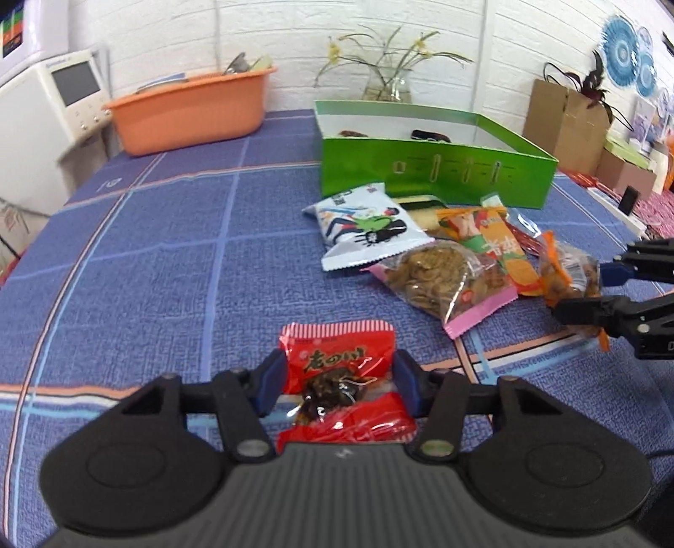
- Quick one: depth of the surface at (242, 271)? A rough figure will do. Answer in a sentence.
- The z-distance from the camera to the surface at (242, 271) is 0.23 m.
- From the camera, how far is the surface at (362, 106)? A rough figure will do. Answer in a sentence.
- From the lens, the surface at (362, 106) is about 0.42 m away.
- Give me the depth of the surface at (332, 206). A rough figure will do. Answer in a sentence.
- Relative to the camera, the surface at (332, 206) sits at a depth of 0.25 m.
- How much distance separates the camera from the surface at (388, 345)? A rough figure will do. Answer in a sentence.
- The range from the camera to the surface at (388, 345) is 0.14 m.
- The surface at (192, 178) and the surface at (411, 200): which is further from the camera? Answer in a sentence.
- Of the surface at (192, 178) and the surface at (411, 200), the one farther from the camera is the surface at (192, 178).
